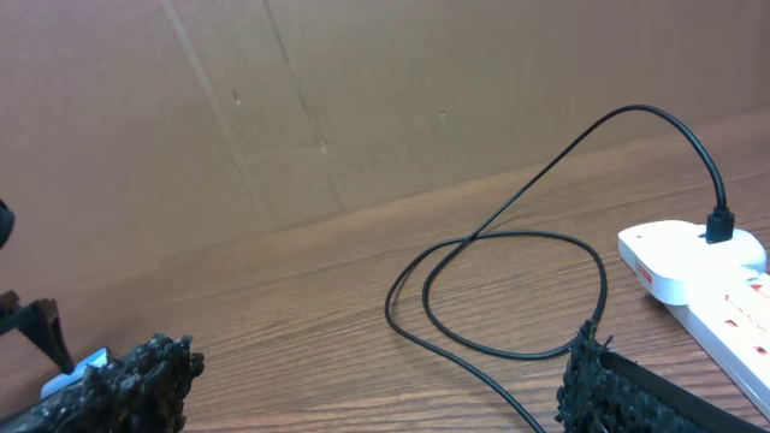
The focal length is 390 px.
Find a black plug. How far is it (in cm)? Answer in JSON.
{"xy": [720, 221], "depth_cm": 25.8}
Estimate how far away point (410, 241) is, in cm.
51.3
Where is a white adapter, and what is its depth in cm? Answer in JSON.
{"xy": [704, 277], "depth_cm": 25.9}
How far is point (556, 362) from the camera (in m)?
0.290
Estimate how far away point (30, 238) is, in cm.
74.7
